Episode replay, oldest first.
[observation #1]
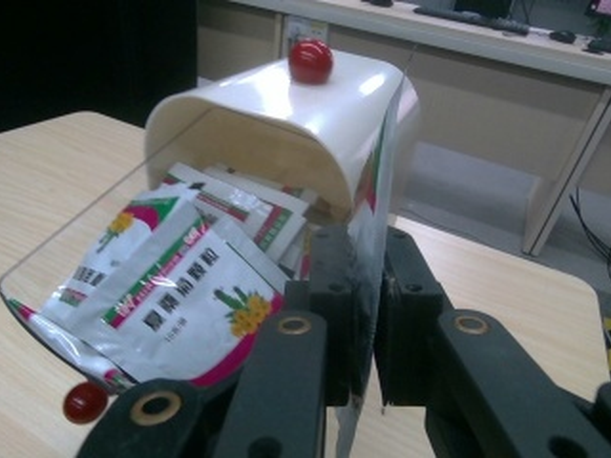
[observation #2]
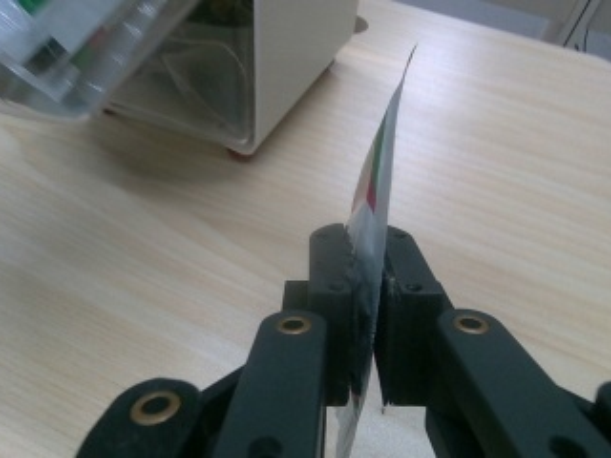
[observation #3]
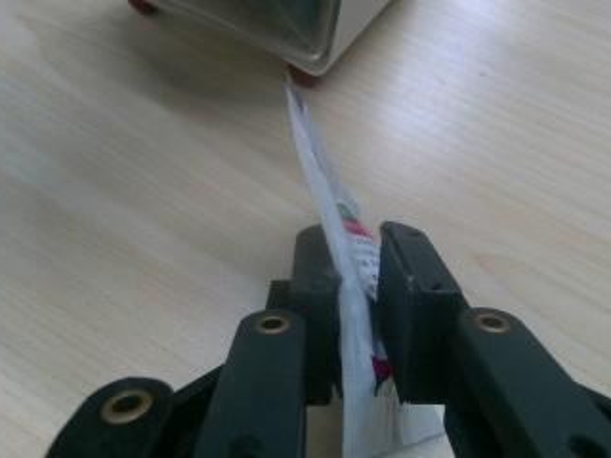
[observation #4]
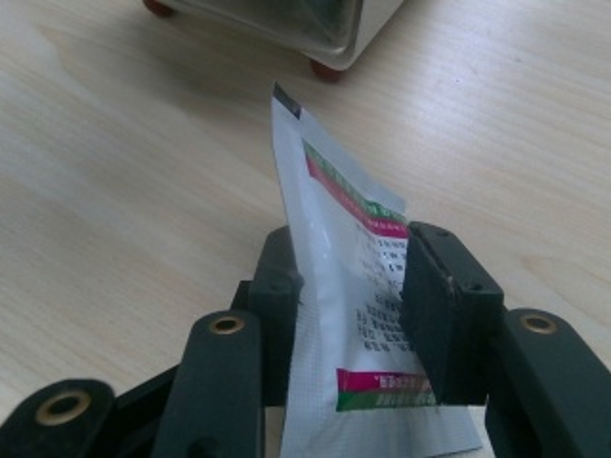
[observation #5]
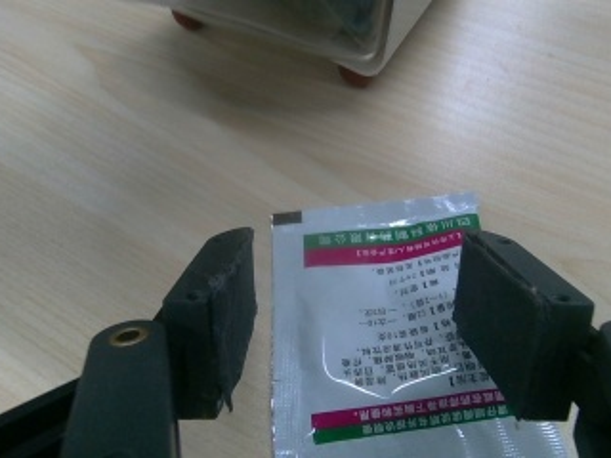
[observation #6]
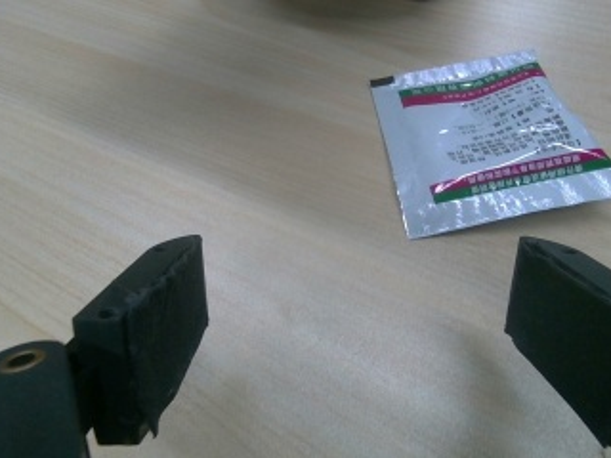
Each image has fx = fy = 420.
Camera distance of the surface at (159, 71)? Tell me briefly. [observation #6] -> Maybe 7.8 in.
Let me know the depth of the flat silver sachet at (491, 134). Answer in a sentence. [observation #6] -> I'd say 5.8 in.
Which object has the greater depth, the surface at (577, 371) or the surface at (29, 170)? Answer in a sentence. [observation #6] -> The surface at (29, 170) is the farther one.
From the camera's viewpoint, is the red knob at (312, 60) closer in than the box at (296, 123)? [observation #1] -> no
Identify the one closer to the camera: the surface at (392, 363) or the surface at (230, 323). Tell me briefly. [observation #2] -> The surface at (392, 363), it seems.
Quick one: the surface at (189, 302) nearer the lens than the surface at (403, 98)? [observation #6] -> yes
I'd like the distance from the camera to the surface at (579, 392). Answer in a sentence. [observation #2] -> The camera is 6.4 in from the surface at (579, 392).
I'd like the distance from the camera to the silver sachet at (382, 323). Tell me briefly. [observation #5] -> 4.6 in.
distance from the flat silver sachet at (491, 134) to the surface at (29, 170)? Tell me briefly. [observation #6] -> Looks like 6.9 in.
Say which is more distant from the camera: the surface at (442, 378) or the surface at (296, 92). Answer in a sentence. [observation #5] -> The surface at (296, 92) lies farther out.
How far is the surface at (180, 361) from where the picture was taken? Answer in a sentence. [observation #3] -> I'd say 4.7 in.
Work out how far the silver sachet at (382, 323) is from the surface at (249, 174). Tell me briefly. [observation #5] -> ~3.0 in
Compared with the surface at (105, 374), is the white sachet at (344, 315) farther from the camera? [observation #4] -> no
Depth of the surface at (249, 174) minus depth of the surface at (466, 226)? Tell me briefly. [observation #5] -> 1.1 in more distance.
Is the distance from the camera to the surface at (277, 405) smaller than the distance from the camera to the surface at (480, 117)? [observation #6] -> yes
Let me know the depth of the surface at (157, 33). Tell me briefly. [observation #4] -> Estimated at 7.8 in.
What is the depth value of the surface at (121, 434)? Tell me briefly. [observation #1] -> 2.0 in, roughly.
